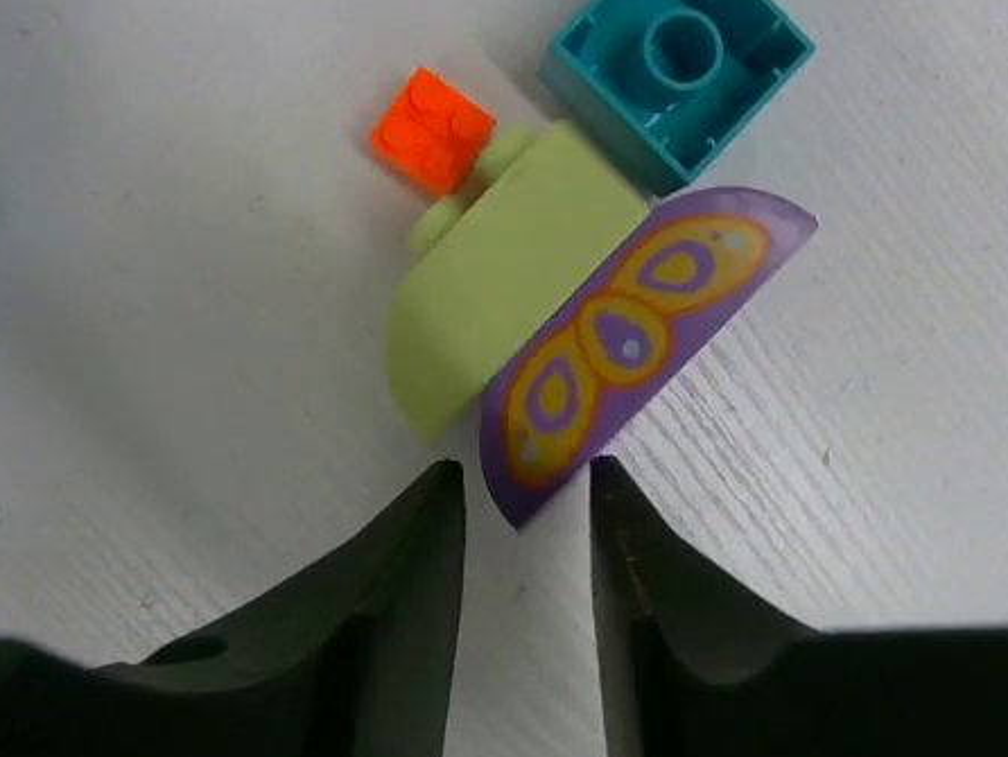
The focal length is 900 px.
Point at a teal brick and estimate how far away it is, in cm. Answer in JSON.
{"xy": [683, 48], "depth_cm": 15.3}
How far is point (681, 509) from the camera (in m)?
0.169
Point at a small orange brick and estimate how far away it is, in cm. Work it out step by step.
Pixel: (435, 123)
Opposite edges: (392, 104), (471, 163)
Size in pixels = sqrt((471 - 392)^2 + (163 - 104)^2) = 99 px
Physical size ≈ 1.6 cm
Distance = focal length * physical size / size in pixels = 900 * 1.6 / 99 = 14.5 cm
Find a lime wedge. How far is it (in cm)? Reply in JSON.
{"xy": [511, 279], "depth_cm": 12.6}
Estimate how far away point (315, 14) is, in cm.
15.5
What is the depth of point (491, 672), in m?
0.166
